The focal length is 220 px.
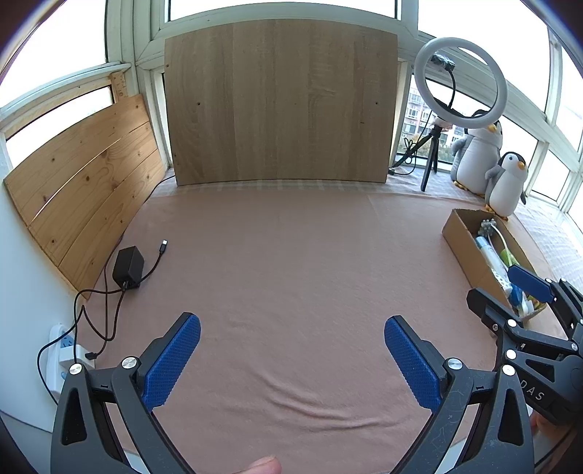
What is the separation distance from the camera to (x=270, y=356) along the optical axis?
0.810 feet

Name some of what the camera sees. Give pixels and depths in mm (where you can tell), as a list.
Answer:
- table (292, 274): 333 mm
- black charger (128, 267): 282 mm
- white power strip (64, 350)

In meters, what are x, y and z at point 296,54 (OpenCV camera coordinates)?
(0.009, -0.414, 0.347)

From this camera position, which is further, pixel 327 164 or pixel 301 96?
pixel 327 164

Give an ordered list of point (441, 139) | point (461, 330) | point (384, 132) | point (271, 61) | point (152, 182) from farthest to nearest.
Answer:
point (441, 139) → point (152, 182) → point (384, 132) → point (271, 61) → point (461, 330)

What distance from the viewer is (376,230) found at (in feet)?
1.32

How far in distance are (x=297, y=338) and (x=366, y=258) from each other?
6.85 inches

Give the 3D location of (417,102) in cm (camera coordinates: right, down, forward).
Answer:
(37.4, -43.5, 49.0)

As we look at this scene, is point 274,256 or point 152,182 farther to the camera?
point 152,182

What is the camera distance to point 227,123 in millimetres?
437

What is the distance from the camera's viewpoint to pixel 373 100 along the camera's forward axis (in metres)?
0.41

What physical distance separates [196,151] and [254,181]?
0.17 m

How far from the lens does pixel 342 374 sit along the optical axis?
23.0 cm

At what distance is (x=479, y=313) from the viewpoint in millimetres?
114

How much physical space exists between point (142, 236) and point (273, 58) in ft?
1.53

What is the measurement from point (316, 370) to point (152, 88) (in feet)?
2.37

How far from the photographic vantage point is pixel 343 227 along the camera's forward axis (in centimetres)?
40.6

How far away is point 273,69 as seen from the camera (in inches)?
14.51
